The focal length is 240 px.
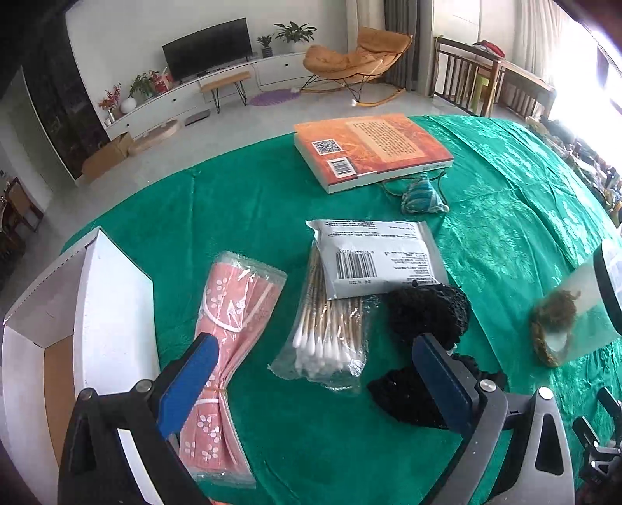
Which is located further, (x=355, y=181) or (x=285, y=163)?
(x=285, y=163)

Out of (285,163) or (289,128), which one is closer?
(285,163)

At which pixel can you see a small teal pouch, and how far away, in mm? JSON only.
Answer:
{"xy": [422, 196], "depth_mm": 233}

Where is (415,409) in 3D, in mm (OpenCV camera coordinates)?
(73, 103, 140)

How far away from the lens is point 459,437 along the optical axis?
0.434ft

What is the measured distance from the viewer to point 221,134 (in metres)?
1.536

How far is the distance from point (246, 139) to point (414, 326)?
1.673 meters

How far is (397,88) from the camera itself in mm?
1829

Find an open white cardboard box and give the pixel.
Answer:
(97,311)

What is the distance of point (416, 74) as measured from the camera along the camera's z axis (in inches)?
65.03

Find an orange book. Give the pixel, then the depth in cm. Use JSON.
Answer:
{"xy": [373, 150], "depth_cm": 28.8}

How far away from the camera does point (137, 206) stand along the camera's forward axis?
318 mm

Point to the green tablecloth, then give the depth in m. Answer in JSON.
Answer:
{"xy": [241, 202], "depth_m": 0.289}

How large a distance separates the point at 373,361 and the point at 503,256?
0.197 m

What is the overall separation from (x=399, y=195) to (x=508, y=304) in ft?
0.592

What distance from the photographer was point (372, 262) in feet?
0.625

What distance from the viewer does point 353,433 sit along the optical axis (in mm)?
149

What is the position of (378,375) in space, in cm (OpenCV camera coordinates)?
(5.1, 8.6, 17.2)

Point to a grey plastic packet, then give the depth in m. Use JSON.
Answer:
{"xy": [379, 258], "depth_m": 0.195}

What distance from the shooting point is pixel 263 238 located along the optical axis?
0.254 m

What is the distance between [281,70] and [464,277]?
2606mm

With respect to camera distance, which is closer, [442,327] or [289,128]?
[442,327]
